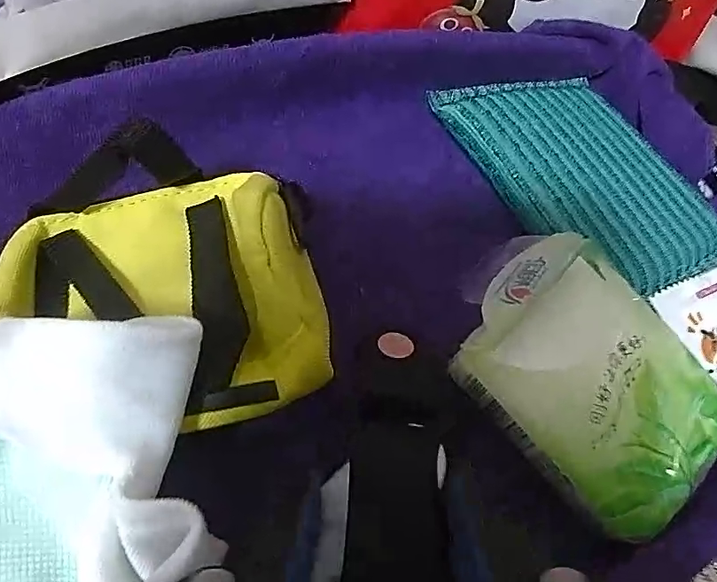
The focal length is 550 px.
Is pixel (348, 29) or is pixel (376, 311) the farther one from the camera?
I'd go with pixel (348, 29).
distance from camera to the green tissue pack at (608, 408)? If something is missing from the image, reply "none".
Around 12.8 cm.
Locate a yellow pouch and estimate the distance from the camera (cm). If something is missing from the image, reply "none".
(183, 258), 14.0 cm
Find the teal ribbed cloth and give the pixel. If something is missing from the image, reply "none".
(572, 169)
